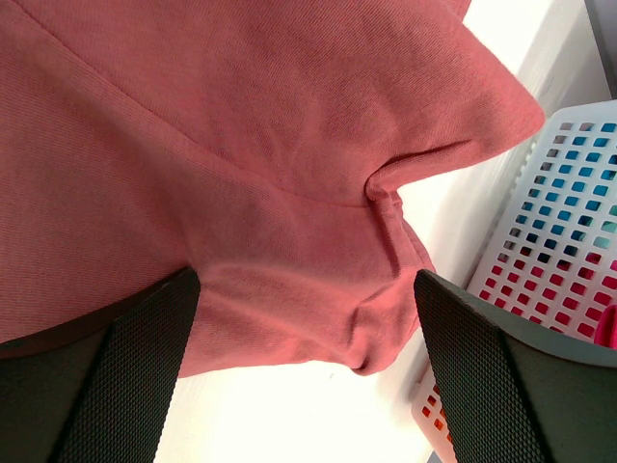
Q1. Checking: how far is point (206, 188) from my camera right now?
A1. Approximately 0.129 m.

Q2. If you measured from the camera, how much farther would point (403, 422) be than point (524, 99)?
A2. Approximately 0.178 m.

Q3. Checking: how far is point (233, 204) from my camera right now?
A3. Approximately 0.135 m.

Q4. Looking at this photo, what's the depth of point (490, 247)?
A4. Approximately 0.293 m.

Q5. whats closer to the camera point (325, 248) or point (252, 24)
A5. Point (252, 24).

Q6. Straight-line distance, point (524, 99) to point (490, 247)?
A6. Approximately 0.160 m.

